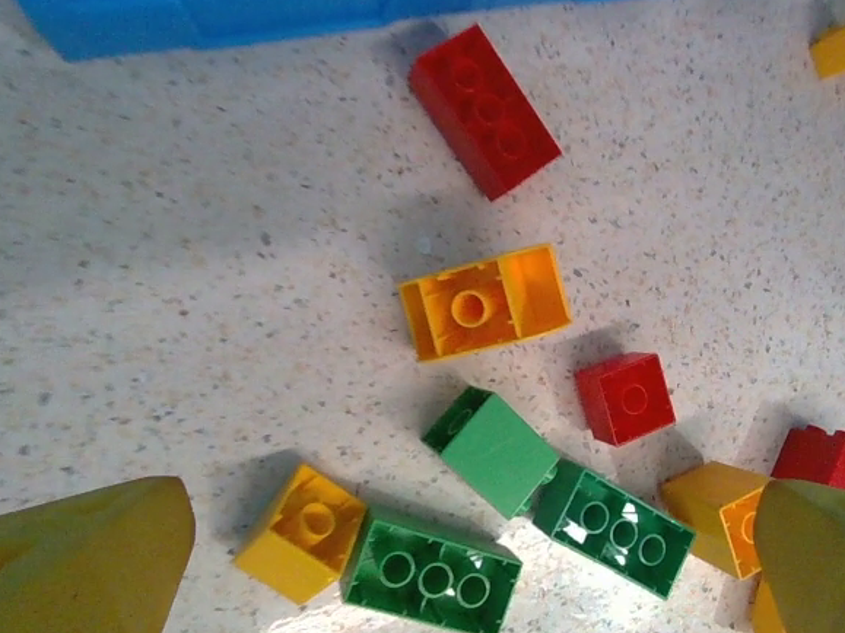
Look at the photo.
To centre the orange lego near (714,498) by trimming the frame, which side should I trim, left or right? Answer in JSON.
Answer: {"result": "left"}
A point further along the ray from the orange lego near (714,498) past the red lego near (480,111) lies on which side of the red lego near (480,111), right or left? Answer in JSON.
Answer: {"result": "left"}
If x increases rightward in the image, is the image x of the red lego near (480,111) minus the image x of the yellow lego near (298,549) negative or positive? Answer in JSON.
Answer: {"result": "positive"}
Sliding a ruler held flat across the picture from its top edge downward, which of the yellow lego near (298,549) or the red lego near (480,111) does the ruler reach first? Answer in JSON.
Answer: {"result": "the red lego"}
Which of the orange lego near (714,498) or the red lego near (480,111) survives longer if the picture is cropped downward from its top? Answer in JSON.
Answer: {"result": "the orange lego"}
